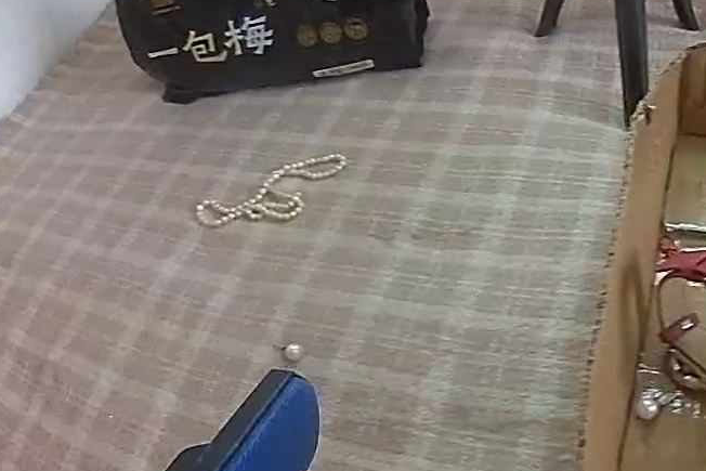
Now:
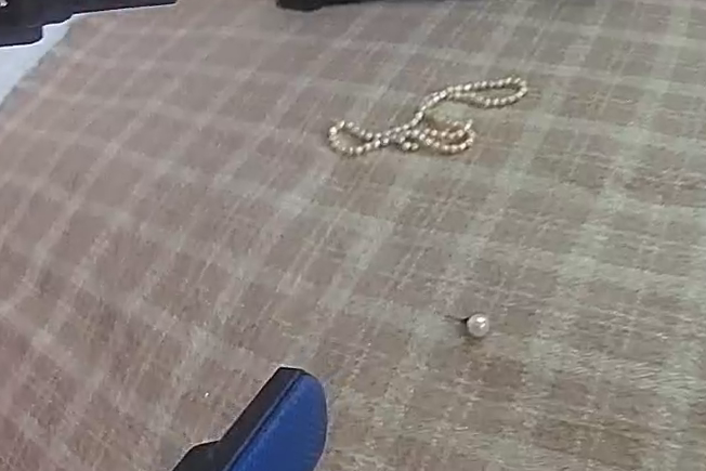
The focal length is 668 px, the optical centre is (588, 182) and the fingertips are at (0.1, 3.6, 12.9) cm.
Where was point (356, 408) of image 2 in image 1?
[210, 417]
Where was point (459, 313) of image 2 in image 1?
[281, 344]
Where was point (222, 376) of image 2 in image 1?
[121, 402]
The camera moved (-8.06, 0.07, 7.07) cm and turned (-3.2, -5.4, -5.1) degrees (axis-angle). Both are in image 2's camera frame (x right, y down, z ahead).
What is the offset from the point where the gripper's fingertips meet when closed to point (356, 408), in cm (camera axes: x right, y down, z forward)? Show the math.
In image 1: (210, 417)
Lens distortion: too large to triangulate
Estimated depth ≈ 22.3 cm
Right of the camera ≈ -8.4 cm
Down from the camera ≈ 8.2 cm
Offset = (right, down, depth) - fingertips = (-8.4, 8.2, 22.3) - (0.1, 3.6, 12.9) = (-8.5, 4.6, 9.4) cm
Is that point where the fingertips would close? no
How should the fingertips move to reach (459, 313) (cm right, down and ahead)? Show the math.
In image 1: (281, 344)
Lens distortion: too large to triangulate
Estimated depth ≈ 25.0 cm
Right of the camera = (x - centre x) × depth / focal length = (459 - 588) × 25.0 / 668 = -4.8 cm
Down from the camera = (y - centre y) × depth / focal length = (313 - 182) × 25.0 / 668 = 4.9 cm
Offset = (right, down, depth) - fingertips = (-4.8, 4.9, 25.0) - (0.1, 3.6, 12.9) = (-4.9, 1.3, 12.1) cm
Is that point where the fingertips would close? no
